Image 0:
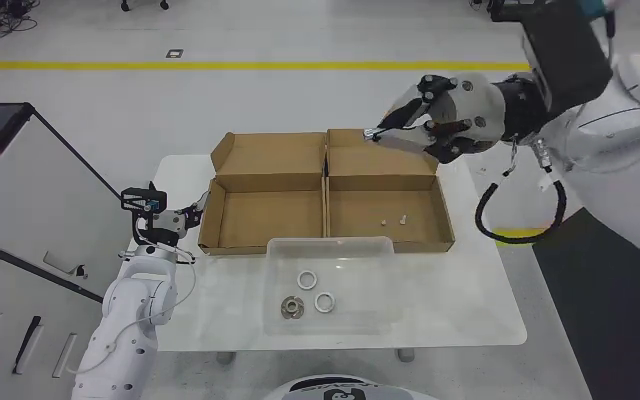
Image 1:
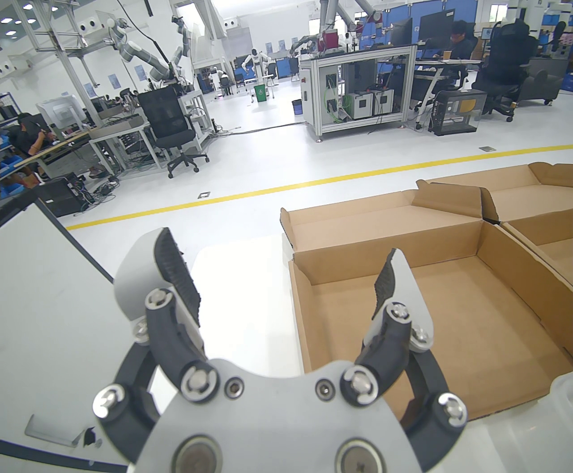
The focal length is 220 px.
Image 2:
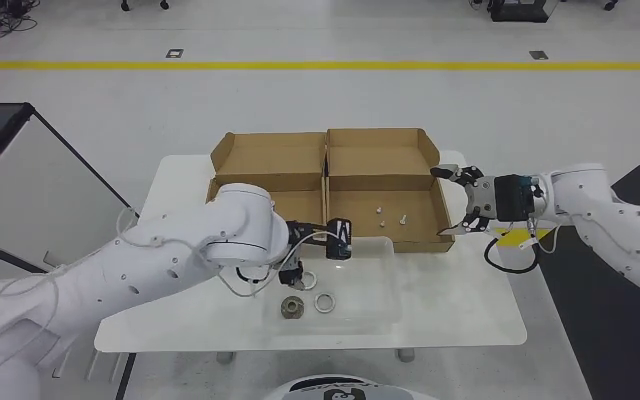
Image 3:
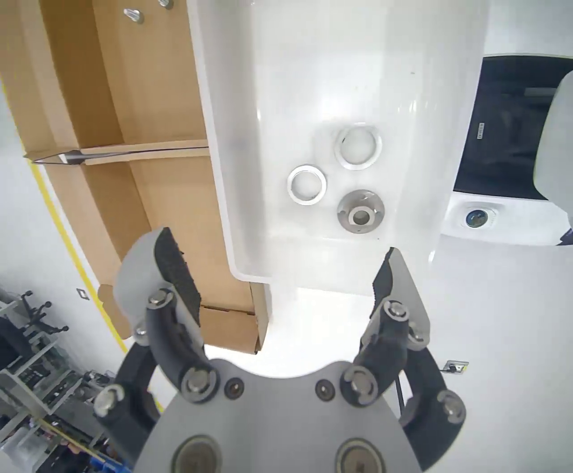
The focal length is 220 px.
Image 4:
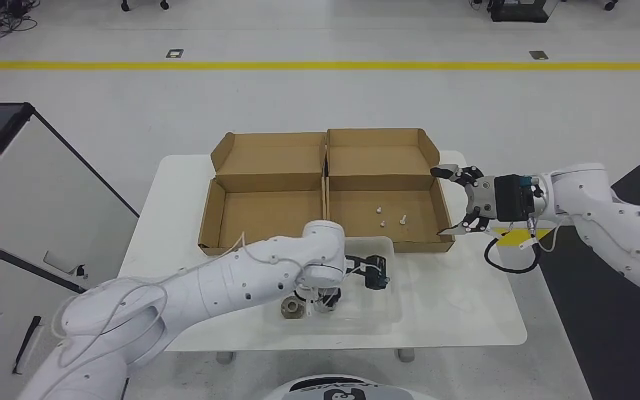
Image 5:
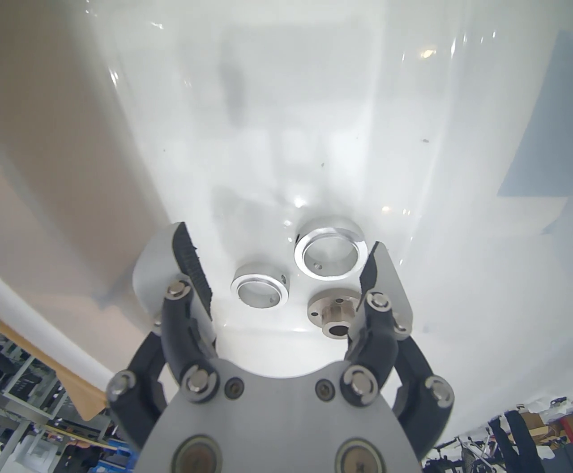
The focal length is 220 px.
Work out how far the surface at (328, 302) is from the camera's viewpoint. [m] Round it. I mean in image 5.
0.2 m

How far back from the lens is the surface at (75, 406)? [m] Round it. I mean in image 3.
2.8 m

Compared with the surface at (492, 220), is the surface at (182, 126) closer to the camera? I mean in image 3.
Yes

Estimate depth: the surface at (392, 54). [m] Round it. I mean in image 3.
0.2 m

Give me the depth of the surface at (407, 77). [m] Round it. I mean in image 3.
0.2 m

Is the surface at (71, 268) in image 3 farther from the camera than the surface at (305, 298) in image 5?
Yes

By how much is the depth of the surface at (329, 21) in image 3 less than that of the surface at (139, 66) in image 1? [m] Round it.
3.7 m

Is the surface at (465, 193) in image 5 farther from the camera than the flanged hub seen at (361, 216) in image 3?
No

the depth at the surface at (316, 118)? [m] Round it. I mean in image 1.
2.8 m

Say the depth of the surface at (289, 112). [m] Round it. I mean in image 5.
0.1 m

